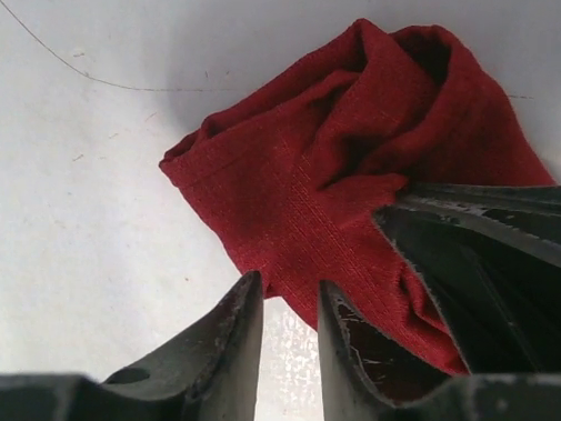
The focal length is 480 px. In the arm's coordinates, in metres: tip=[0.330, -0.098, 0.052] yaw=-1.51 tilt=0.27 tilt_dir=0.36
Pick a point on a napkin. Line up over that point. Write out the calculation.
Napkin: at (340, 164)
Going straight down, the gripper lands at: (290, 257)
Offset right in the picture ≈ 0.015 m
Offset up in the picture ≈ 0.035 m
Picture right, in the arm's axes = (cos(yaw), sin(yaw)) = (cos(-1.51), sin(-1.51)) = (0.061, -0.998)
Picture up, in the arm's axes = (-sin(yaw), cos(yaw)) = (0.998, 0.061)
Move = offset right * picture right + offset up * picture up = 0.015 * (0.061, -0.998) + 0.035 * (0.998, 0.061) = (0.036, -0.013) m
Goal = tip + move = (0.330, -0.098) + (0.036, -0.013) = (0.366, -0.111) m
Distance to move = sqrt(0.036^2 + (-0.013)^2) = 0.038 m
Lined up already (within 0.02 m)? 0.038 >= 0.02, so no
